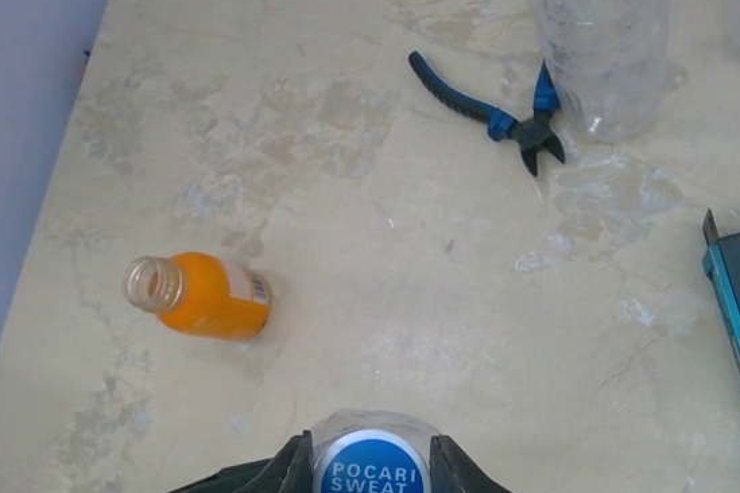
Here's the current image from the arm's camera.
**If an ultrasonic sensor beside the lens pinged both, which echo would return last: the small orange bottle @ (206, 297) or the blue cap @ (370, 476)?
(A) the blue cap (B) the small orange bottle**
B

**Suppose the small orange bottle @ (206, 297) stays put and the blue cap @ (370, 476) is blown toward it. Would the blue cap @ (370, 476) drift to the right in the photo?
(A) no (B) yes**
A

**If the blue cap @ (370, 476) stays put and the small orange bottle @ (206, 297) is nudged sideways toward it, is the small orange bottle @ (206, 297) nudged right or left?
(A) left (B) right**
B

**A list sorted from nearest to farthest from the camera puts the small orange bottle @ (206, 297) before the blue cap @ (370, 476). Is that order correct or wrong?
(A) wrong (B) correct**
A

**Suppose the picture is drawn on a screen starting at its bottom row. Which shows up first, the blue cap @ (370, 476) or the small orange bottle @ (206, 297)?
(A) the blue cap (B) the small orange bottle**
A

